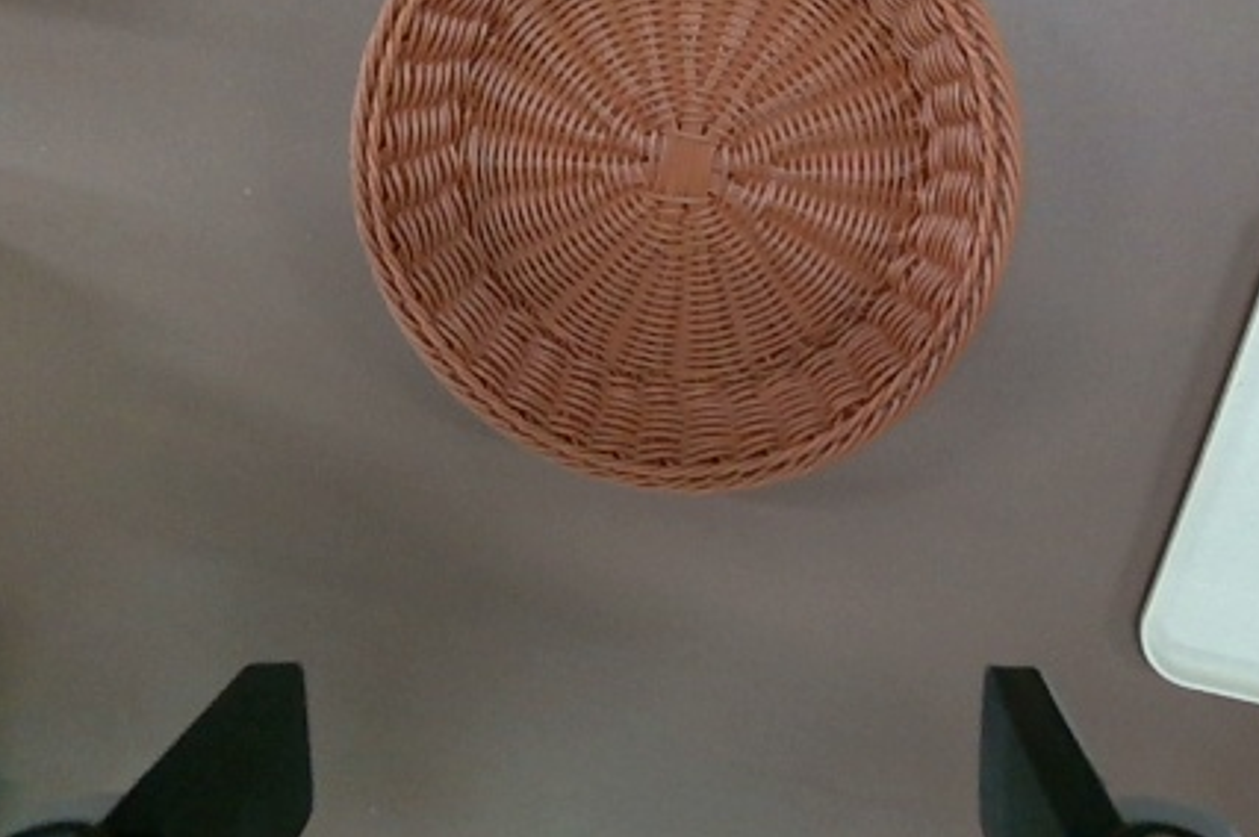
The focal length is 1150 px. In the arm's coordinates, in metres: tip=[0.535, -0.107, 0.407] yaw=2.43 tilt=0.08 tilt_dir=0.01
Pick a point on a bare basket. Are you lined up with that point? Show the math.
Bare basket: pixel (682, 157)
Where the gripper would land: (755, 248)
Error right in the image: about -0.033 m
Error up in the image: about 0.044 m
Image right, in the arm's axes = (cos(yaw), sin(yaw)) = (cos(2.43), sin(2.43)) = (-0.757, 0.653)
Image up, in the arm's axes = (-sin(yaw), cos(yaw)) = (-0.653, -0.757)
Move = error right * image right + error up * image up = -0.033 * (-0.757, 0.653) + 0.044 * (-0.653, -0.757) = (-0.004, -0.055) m
Target = tip + move = (0.535, -0.107) + (-0.004, -0.055) = (0.531, -0.162) m
Length of the move = sqrt((-0.004)^2 + (-0.055)^2) = 0.055 m
Lined up (within 0.02 m)? 0.055 >= 0.02, so no
